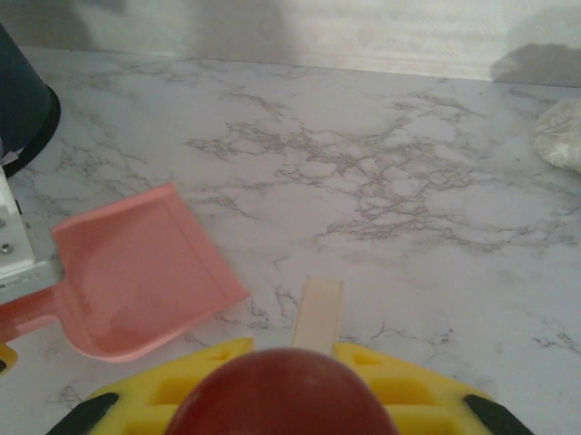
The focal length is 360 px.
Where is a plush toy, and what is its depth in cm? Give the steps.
Pixel: (557, 131)
Endpoints: (557, 102), (557, 166)
Size in the image = 166 - 102 = 64 px
Actual size ~ 6.3 cm
Distance from the camera = focal length * actual size / size in the image = 360 * 6.3 / 64 = 35.4 cm
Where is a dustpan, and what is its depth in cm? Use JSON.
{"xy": [146, 276], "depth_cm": 31.4}
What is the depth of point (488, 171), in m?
0.378
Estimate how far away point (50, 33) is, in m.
0.519
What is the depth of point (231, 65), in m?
0.500
